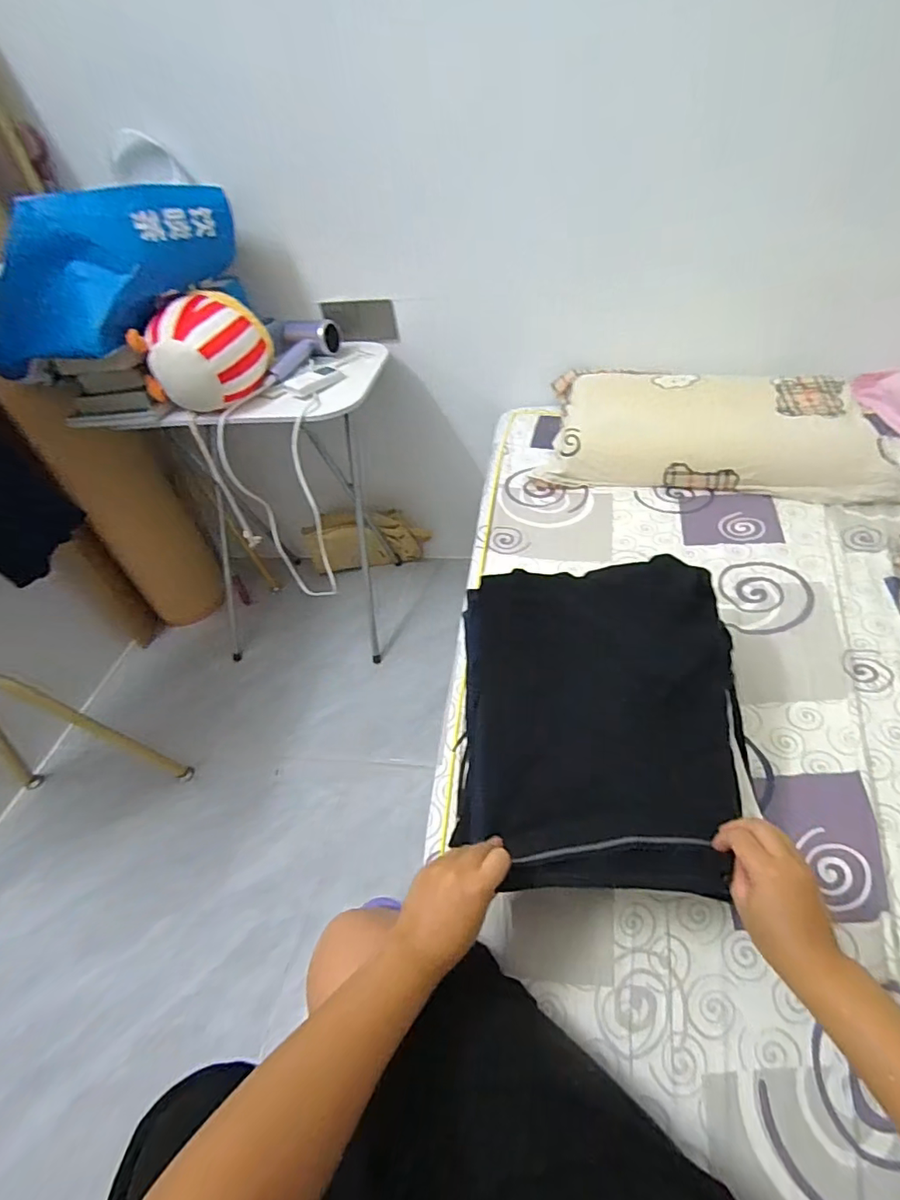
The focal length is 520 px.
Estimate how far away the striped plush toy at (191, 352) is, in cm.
105.6
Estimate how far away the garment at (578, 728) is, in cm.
56.7
